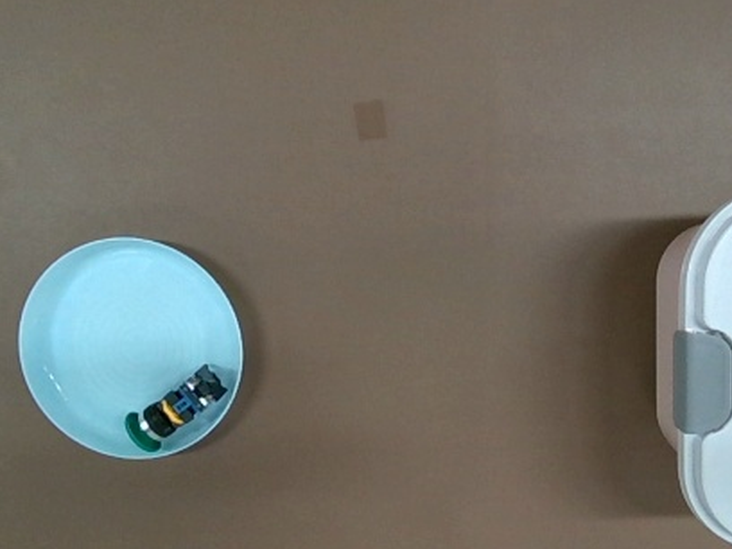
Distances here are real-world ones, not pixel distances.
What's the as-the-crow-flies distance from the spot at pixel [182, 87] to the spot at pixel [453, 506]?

The direct distance between the spot at pixel [182, 87] and the spot at pixel [453, 506] works out to 415 mm.

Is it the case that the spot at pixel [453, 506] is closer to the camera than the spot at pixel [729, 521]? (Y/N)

N

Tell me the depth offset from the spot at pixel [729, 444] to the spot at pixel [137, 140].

In this image, the spot at pixel [137, 140] is behind the spot at pixel [729, 444] by roughly 180 mm.

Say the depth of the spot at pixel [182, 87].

Looking through the camera, the spot at pixel [182, 87] is about 584 mm away.

